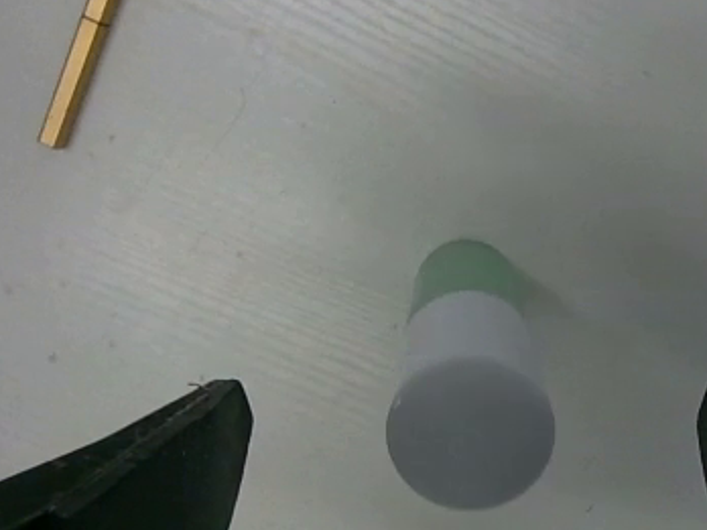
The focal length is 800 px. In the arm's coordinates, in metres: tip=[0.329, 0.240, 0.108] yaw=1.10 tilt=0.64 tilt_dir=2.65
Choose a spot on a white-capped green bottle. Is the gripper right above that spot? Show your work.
White-capped green bottle: pixel (468, 427)
Where the gripper would land: (468, 399)
Gap right in the picture ≈ 0.000 m
Gap up in the picture ≈ -0.001 m
Picture right, in the arm's axes = (cos(yaw), sin(yaw)) = (cos(1.10), sin(1.10)) = (0.454, 0.891)
Picture up, in the arm's axes = (-sin(yaw), cos(yaw)) = (-0.891, 0.454)
Move = gap right × picture right + gap up × picture up = 0.000 × (0.454, 0.891) + (-0.001) × (-0.891, 0.454) = (0.001, 0.000) m
New position = tip + move = (0.329, 0.240) + (0.001, 0.000) = (0.330, 0.240) m
Distance to move = √(0.001² + 0.000²) = 0.001 m
Lined up (within 0.02 m)? 0.001 < 0.02, so yes
